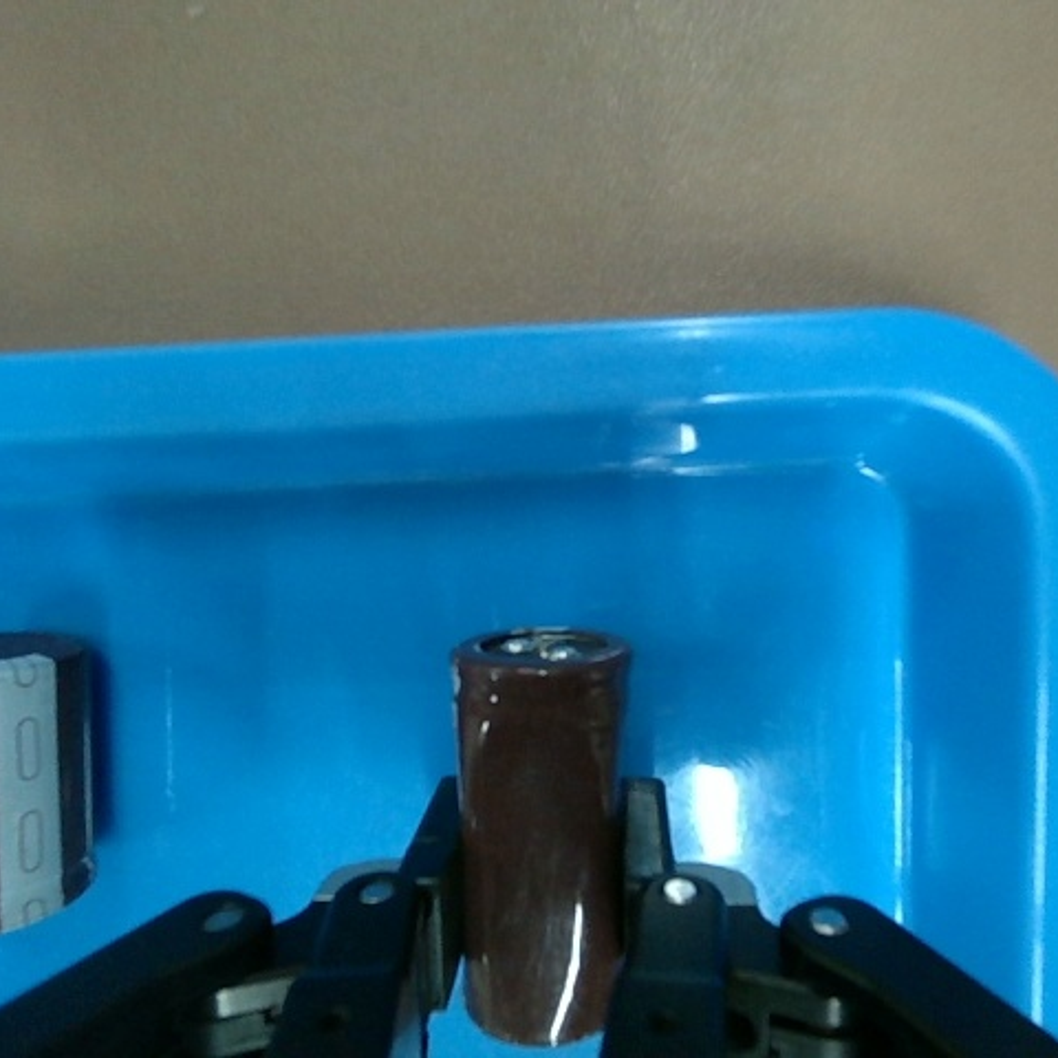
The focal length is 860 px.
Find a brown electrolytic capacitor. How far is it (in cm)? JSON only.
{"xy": [543, 728], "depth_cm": 12.9}
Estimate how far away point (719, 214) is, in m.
0.155
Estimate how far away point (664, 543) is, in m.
0.160
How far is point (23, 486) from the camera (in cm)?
15.3
